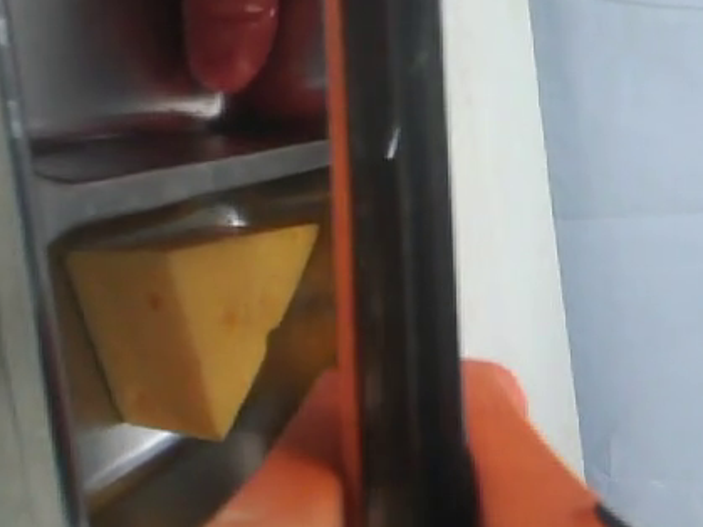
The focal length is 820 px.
(1) What's the camera depth reading for the point at (x=453, y=91)?
Solution: 17.9 inches
(2) depth from camera for the point at (x=314, y=125)
Solution: 9.8 inches
(3) Distance between the point at (x=453, y=91) and the point at (x=32, y=266) please
Solution: 14.3 inches
(4) Tell me the distance between the camera and the point at (x=650, y=103).
Solution: 24.8 inches
